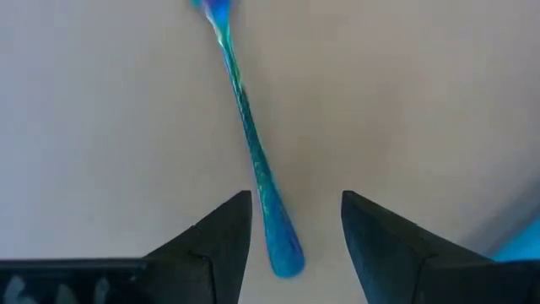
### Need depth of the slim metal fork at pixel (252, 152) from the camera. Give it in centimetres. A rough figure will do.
Approx. 12 cm

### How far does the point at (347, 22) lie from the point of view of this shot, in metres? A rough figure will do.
Approx. 0.10 m

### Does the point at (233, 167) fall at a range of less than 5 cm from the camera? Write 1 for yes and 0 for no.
0

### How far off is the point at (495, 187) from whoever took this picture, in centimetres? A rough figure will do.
Approx. 15 cm

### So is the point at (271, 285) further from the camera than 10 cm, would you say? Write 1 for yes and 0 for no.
1

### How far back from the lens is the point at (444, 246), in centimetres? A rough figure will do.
Approx. 6 cm

